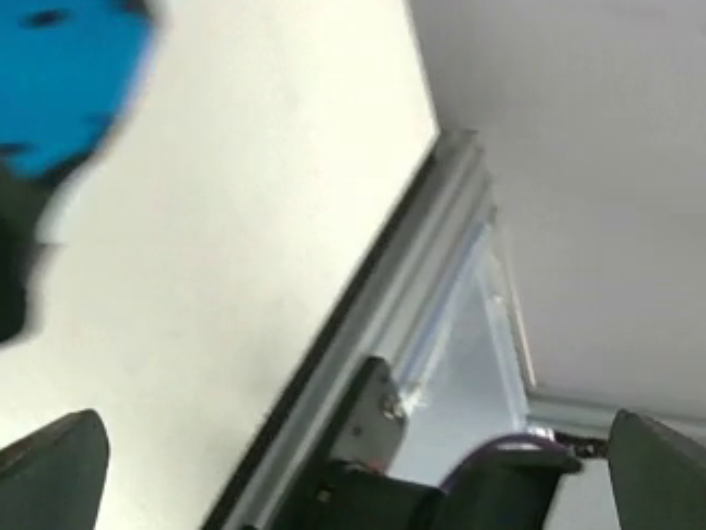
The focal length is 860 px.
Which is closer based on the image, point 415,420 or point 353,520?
point 353,520

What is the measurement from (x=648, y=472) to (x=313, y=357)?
350 mm

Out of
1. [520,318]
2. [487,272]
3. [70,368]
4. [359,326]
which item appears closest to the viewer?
[70,368]

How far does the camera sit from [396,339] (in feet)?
1.79

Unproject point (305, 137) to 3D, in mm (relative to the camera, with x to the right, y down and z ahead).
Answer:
(-24, -64, 439)

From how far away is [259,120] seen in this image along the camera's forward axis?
403mm

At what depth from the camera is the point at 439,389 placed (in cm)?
61.6

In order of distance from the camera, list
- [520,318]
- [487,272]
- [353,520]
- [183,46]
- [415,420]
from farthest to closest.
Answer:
[520,318] → [487,272] → [415,420] → [353,520] → [183,46]

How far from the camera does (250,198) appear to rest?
1.316 feet

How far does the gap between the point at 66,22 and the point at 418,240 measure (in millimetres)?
429

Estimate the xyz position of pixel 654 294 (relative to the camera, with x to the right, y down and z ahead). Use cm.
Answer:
(24.4, 2.4, 68.3)

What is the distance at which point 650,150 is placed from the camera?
0.60 metres

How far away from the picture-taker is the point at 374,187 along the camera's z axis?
51.3 centimetres

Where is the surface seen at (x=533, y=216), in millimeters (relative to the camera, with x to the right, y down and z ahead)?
(143, -38, 681)

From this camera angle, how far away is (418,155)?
56.3 centimetres

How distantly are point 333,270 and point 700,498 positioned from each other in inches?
14.83

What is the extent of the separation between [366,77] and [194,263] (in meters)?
0.18

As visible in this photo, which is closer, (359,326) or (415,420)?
(359,326)

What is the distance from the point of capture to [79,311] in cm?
31.0

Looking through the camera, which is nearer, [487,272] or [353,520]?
[353,520]

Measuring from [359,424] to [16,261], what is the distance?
367 mm

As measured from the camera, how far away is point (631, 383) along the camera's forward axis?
2.511 ft

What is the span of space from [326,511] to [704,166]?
35.5 centimetres
